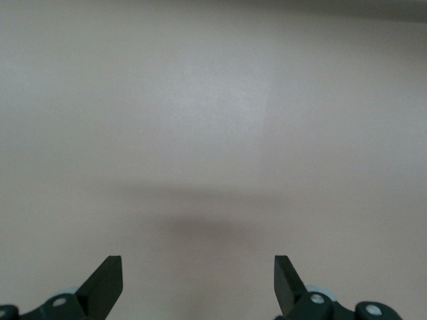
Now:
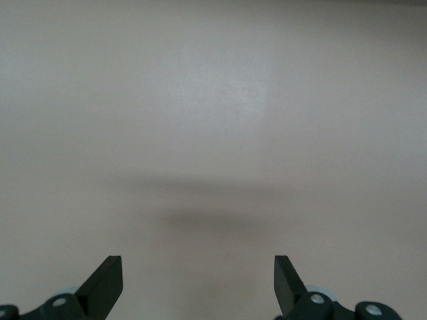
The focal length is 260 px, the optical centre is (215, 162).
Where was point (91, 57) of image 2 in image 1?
[97, 66]
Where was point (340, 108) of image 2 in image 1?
[337, 118]
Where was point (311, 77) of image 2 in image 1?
[309, 88]
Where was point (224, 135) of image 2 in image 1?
[225, 143]
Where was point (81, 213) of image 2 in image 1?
[83, 217]
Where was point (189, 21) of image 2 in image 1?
[192, 33]
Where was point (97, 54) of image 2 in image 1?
[103, 63]
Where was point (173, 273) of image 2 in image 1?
[172, 278]
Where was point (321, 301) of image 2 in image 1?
on the gripper
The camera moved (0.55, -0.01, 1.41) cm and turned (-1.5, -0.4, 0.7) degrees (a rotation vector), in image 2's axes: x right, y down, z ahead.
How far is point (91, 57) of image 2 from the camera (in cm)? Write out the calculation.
Match in image 1: (97, 66)
Lens distortion: small
With the camera's turn undone = (97, 66) rotated by (1.5, 0.4, -0.7) degrees = (97, 60)
Shift in x = 97 - 91 = 6 px, too small to triangulate
Estimated depth ~ 51.0 cm
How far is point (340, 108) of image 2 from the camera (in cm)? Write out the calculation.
Match in image 1: (337, 118)
Lens distortion: small
With the camera's turn undone = (337, 118) rotated by (1.5, 0.4, -0.7) degrees = (339, 109)
Shift in x = 339 - 340 = -1 px, too small to triangulate
Estimated depth ~ 52.4 cm
